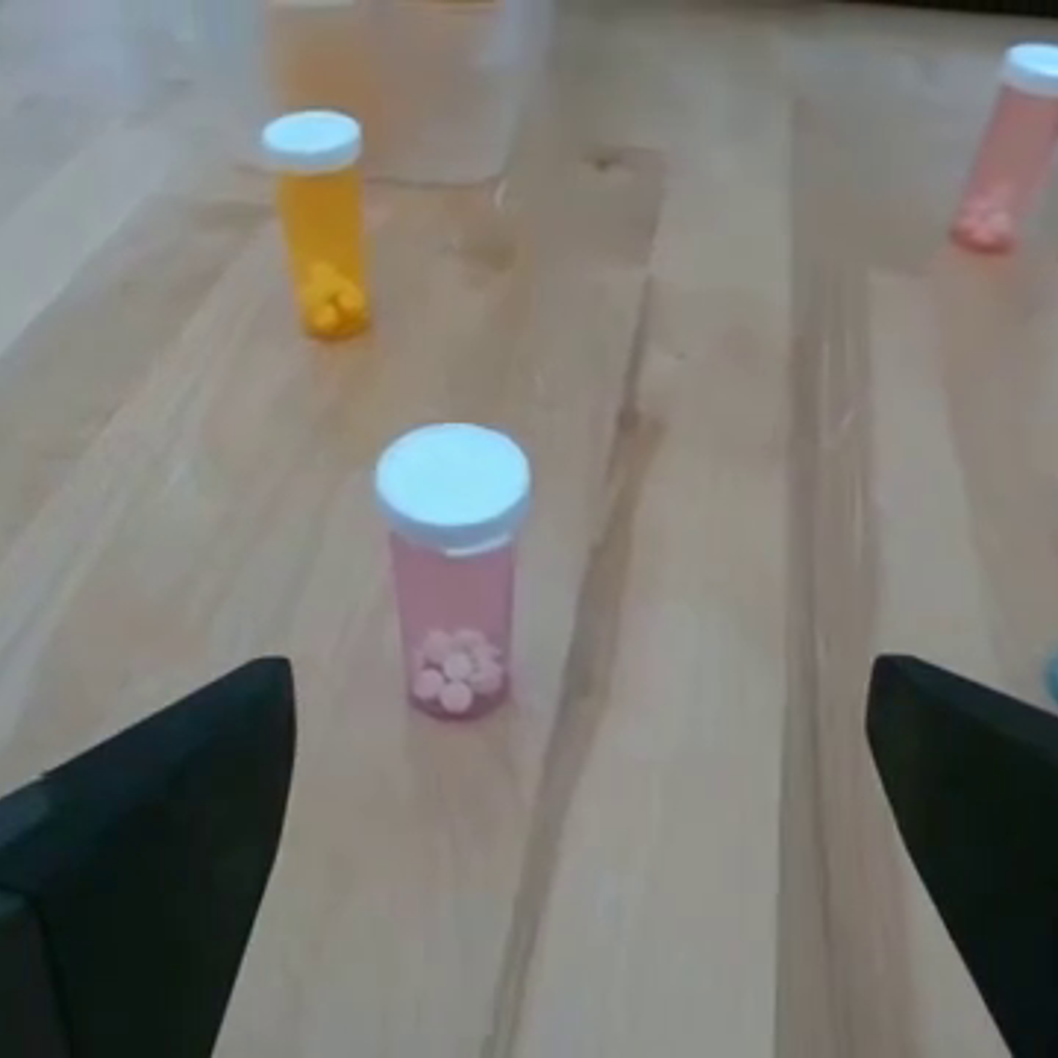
What's the distance to the small pinkish white-capped pill bottle at [451, 468] from the camera position?
[A] 8.3 cm
[B] 33.0 cm
[C] 16.5 cm
[C]
Let me know whether the small pinkish white-capped pill bottle at [451, 468] exceeds 4 cm in width.
[A] Yes
[B] No
[B]
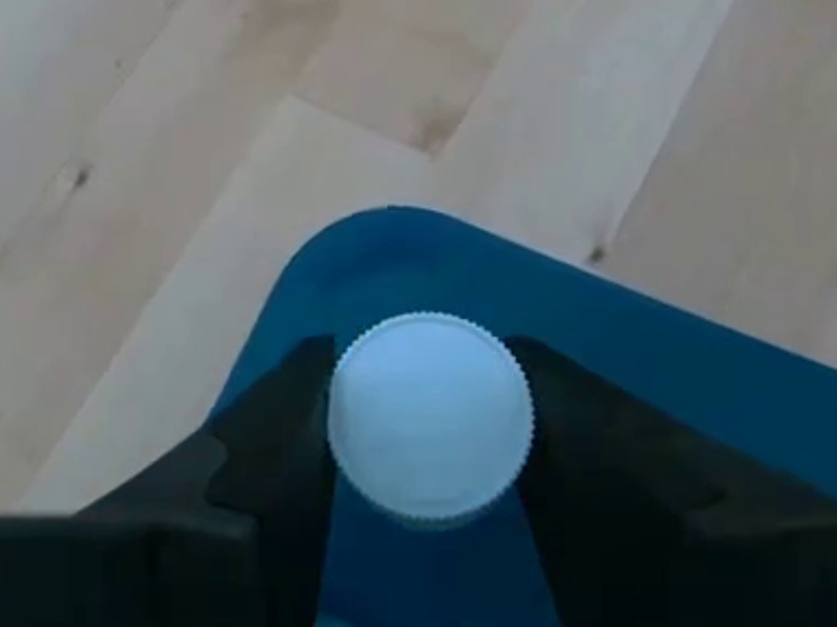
What's the distance to the white cap from the camera position?
[A] 4.1 cm
[B] 8.6 cm
[C] 18.0 cm
[D] 37.6 cm
[B]
Let me know whether the white cap exceeds 5 cm in width.
[A] Yes
[B] No
[B]
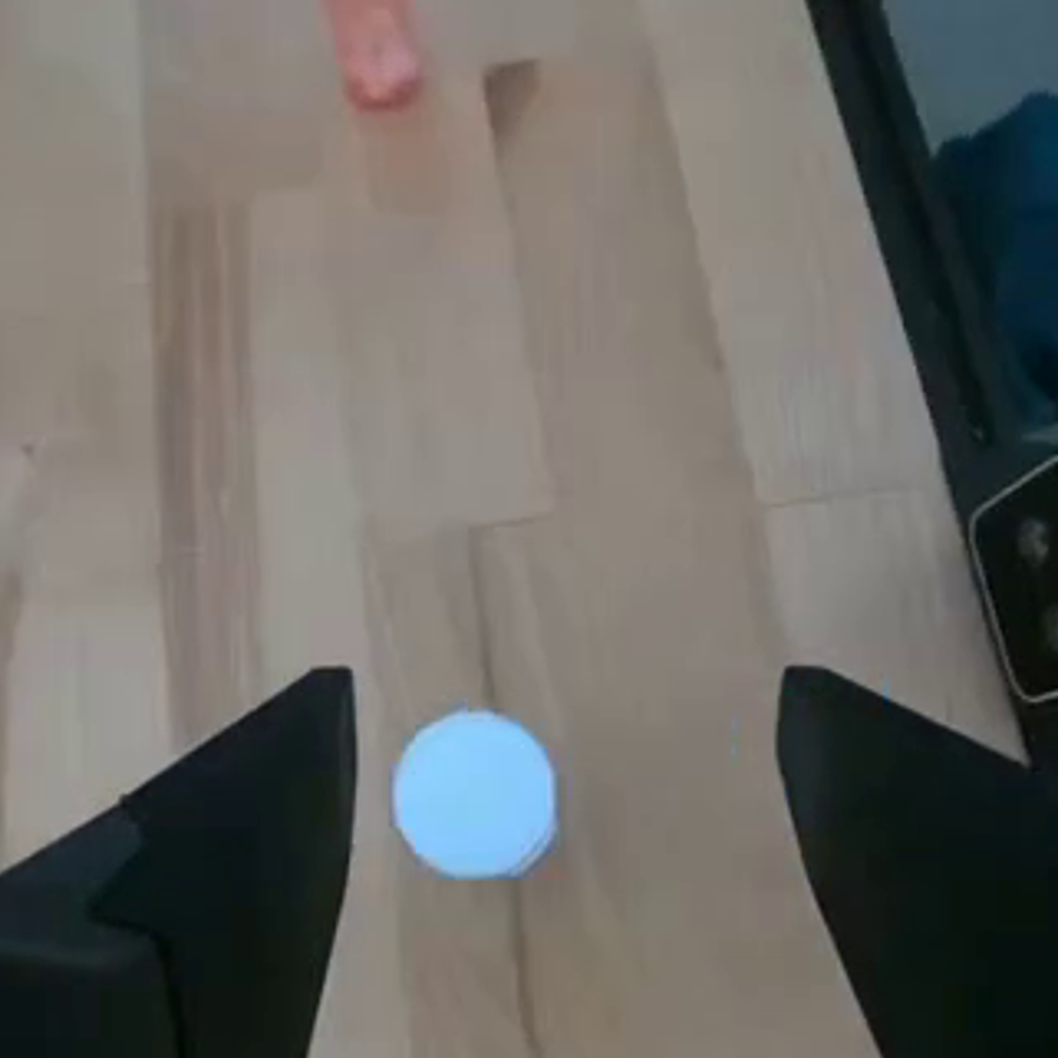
What's the distance to the white cap at [472, 772] from the camera position?
[A] 3.9 cm
[B] 34.5 cm
[C] 8.1 cm
[D] 16.7 cm
[D]
